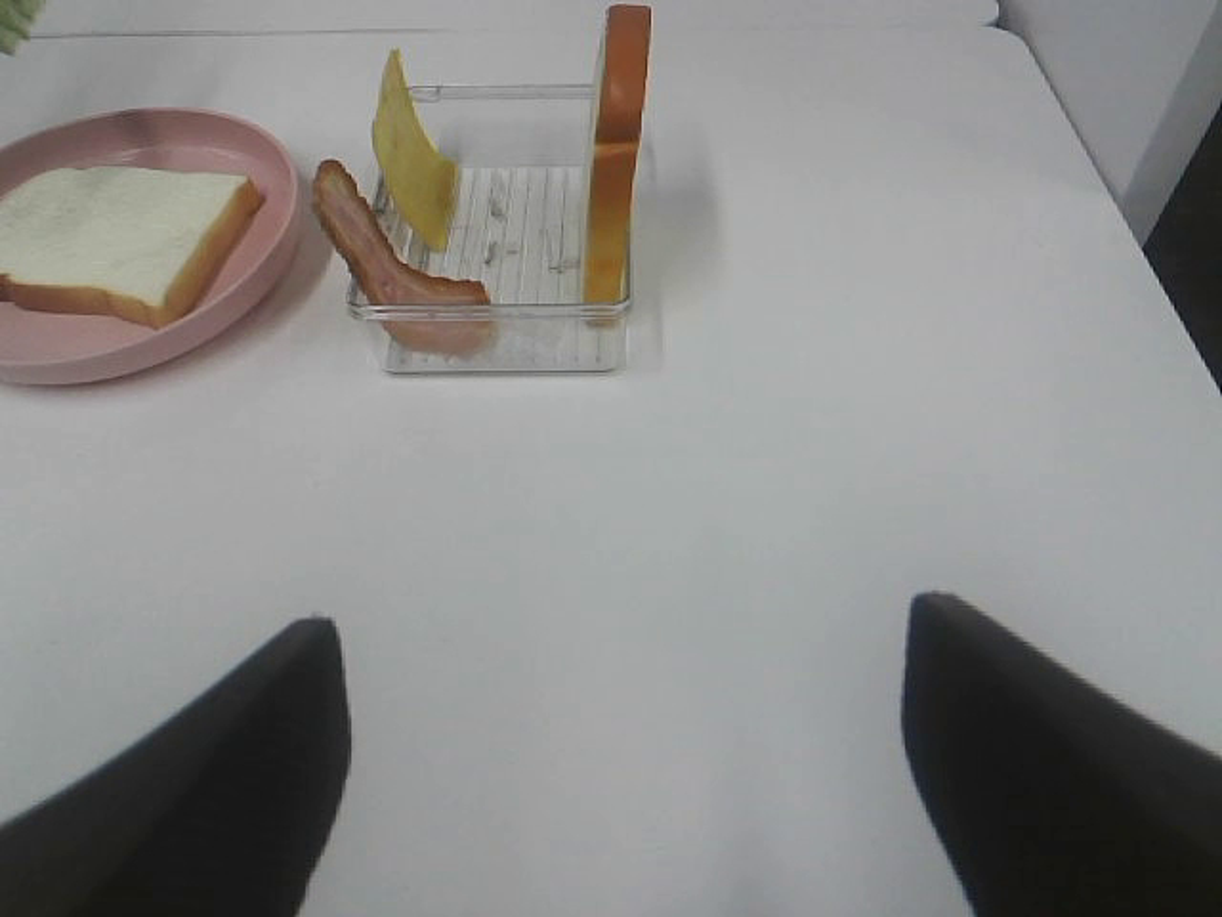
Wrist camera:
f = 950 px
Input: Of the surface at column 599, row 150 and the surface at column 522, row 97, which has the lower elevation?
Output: The surface at column 522, row 97
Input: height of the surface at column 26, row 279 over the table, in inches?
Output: 1.0 inches
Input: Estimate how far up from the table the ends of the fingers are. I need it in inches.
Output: 9.2 inches
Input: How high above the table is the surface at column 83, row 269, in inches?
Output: 1.0 inches
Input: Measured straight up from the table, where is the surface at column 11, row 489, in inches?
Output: 0.0 inches
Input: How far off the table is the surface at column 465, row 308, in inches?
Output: 1.6 inches
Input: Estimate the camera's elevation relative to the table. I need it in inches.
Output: 13.6 inches
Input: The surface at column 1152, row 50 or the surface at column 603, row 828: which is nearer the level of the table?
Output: The surface at column 603, row 828
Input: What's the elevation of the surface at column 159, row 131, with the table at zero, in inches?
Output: 0.8 inches
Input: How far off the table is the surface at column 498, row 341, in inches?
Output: 0.8 inches
